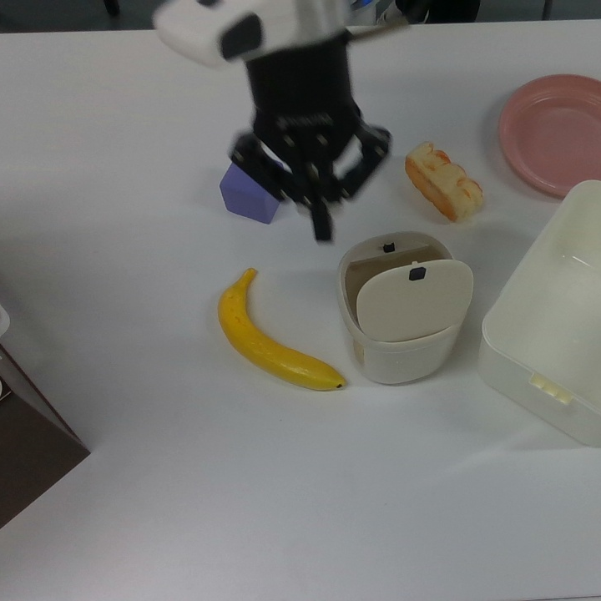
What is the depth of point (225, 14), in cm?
45.4
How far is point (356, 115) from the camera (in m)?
0.553
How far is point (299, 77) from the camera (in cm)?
50.6
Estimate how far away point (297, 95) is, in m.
0.514
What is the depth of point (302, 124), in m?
0.557
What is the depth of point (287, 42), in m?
0.495
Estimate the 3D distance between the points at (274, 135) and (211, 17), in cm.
12.0
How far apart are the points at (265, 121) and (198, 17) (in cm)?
10.8
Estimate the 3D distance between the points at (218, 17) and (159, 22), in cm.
5.1
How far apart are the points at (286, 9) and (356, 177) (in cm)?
15.1
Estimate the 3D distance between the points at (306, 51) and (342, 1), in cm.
4.1
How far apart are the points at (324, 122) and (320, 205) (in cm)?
7.7
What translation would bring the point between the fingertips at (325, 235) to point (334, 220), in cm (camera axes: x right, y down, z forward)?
0.9, -1.1, -1.9
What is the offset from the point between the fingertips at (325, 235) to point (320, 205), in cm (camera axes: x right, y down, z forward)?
-0.2, -2.2, -2.9
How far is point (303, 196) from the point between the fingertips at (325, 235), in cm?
5.0
